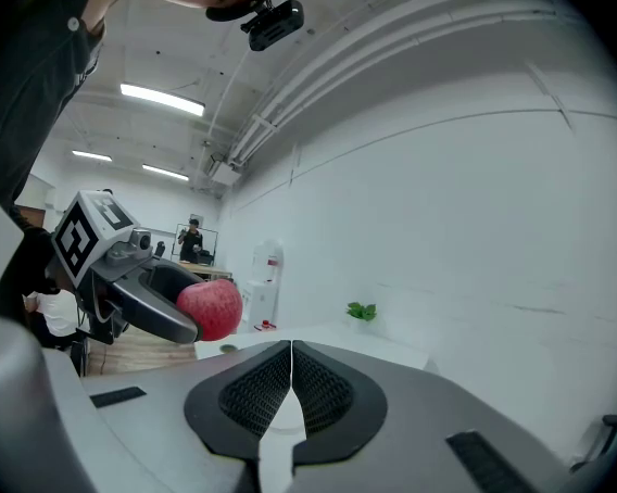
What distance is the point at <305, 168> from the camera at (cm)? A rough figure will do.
179 cm.
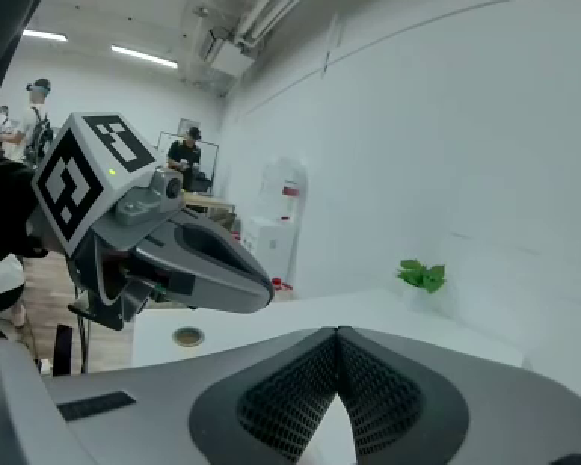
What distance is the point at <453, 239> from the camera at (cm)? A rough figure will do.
71 cm.
